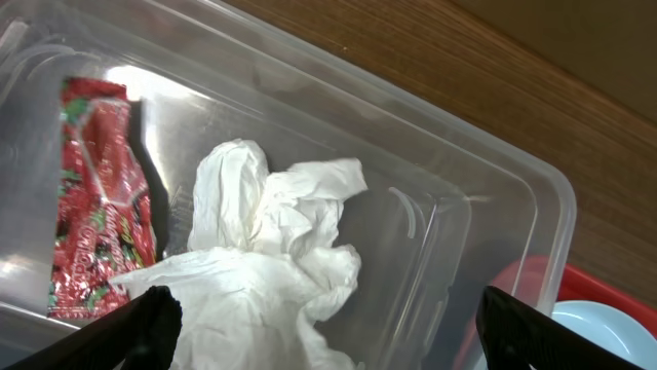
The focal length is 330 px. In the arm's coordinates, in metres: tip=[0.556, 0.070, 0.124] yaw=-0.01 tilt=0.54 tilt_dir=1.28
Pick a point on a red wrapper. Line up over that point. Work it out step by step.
Red wrapper: at (106, 239)
Where the gripper would land: (299, 255)
Offset right in the picture ≈ -0.110 m
Offset up in the picture ≈ 0.008 m
Picture right, in the arm's axes = (cos(yaw), sin(yaw)) = (cos(-0.01), sin(-0.01)) = (1.000, -0.010)
Picture up, in the arm's axes = (-sin(yaw), cos(yaw)) = (0.010, 1.000)
Move = offset right × picture right + offset up × picture up = -0.110 × (1.000, -0.010) + 0.008 × (0.010, 1.000) = (-0.110, 0.009) m
Goal = tip + move = (0.556, 0.070) + (-0.110, 0.009) = (0.446, 0.079) m
Length of the move = √((-0.110)² + 0.009²) = 0.110 m
Lined up before the move (within 0.02 m)? 0.110 ≥ 0.02, so no
